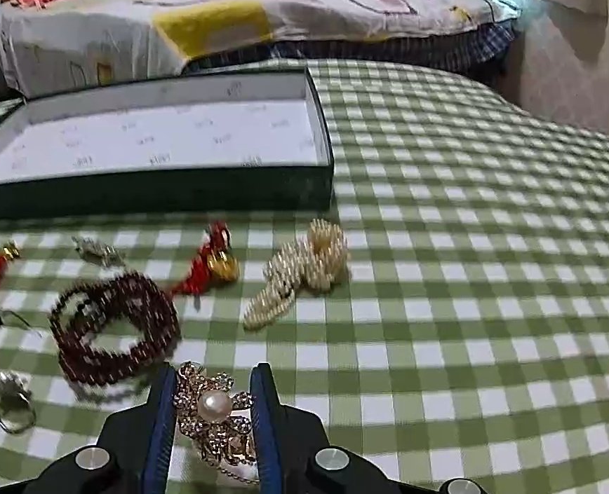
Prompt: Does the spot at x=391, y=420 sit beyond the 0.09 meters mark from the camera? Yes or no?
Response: Yes

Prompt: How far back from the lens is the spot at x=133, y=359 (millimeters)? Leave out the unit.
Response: 179

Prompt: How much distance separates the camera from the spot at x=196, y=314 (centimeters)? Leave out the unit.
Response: 21.5

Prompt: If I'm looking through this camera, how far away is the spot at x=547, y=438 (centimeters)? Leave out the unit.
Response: 16.4

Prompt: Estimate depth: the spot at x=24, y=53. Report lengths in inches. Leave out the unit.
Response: 48.0

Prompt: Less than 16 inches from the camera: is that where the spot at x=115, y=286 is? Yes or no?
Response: Yes

